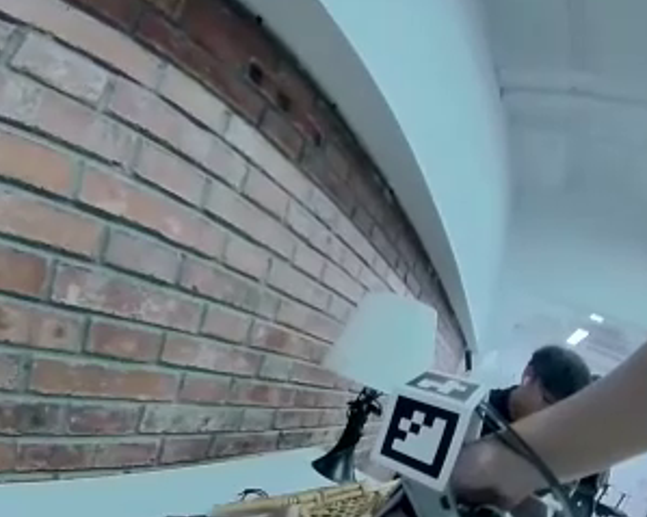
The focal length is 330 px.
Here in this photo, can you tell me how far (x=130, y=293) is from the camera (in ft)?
1.21

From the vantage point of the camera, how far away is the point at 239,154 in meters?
0.52

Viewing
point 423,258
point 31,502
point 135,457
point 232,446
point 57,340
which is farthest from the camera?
point 423,258

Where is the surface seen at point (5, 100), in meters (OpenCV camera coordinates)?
(-0.291, -0.194, 0.233)

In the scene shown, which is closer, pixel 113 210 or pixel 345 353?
pixel 113 210

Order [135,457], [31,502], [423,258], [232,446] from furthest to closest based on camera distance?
1. [423,258]
2. [232,446]
3. [135,457]
4. [31,502]

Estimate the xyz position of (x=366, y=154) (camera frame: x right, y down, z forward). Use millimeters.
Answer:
(110, -251, 863)

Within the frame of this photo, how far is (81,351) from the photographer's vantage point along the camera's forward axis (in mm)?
307

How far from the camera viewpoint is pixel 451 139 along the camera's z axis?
3.442 ft

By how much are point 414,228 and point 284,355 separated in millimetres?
662

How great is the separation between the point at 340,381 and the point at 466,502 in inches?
29.79

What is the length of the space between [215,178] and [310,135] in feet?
0.87

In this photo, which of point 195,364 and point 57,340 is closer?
point 57,340

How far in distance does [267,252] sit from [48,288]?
0.38 meters

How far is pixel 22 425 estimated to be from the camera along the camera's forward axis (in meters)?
0.23

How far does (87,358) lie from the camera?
0.31m

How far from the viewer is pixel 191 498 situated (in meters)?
0.30

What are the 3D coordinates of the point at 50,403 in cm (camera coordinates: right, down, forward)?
(-31.7, 16.0, 26.7)

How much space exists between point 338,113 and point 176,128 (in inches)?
16.44

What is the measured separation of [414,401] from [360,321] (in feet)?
1.23

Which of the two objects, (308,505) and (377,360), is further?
(377,360)

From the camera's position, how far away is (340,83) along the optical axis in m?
0.61

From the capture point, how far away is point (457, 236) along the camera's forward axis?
4.074 ft
